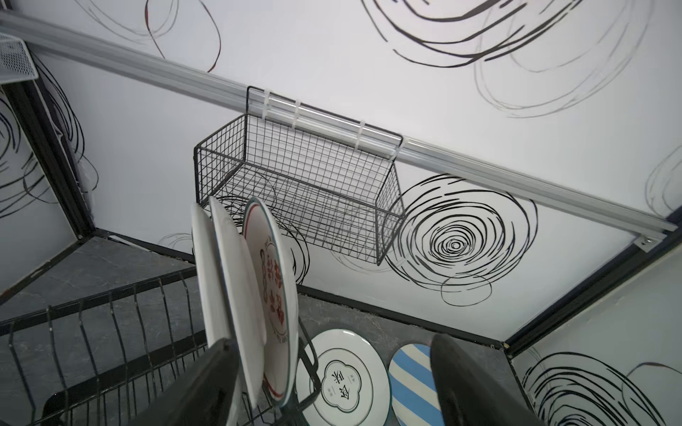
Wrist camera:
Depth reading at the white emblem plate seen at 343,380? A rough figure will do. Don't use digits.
Nineteen inches
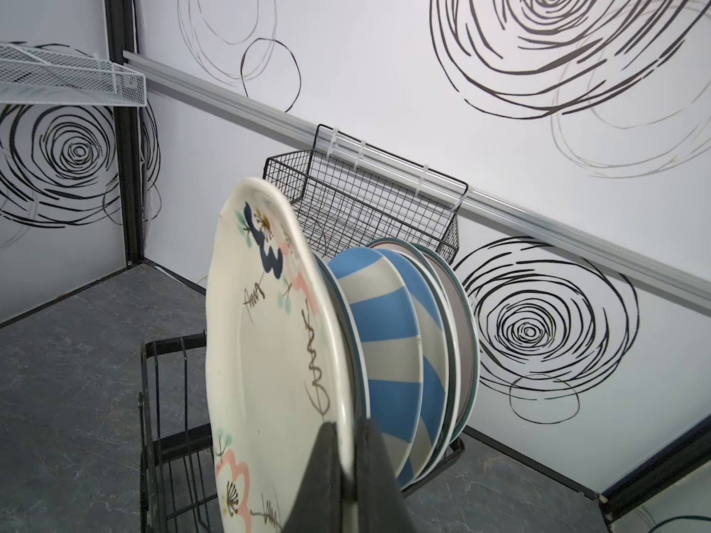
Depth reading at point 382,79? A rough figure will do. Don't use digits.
Nineteen inches
